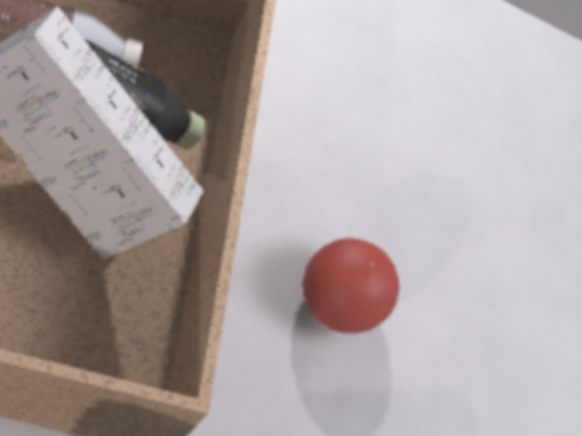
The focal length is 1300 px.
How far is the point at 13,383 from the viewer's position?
88.5cm

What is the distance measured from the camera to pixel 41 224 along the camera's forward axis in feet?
3.372

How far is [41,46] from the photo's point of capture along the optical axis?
0.885 m

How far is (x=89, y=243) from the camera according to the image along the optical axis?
1.034 metres

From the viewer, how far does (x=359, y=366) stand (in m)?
1.070
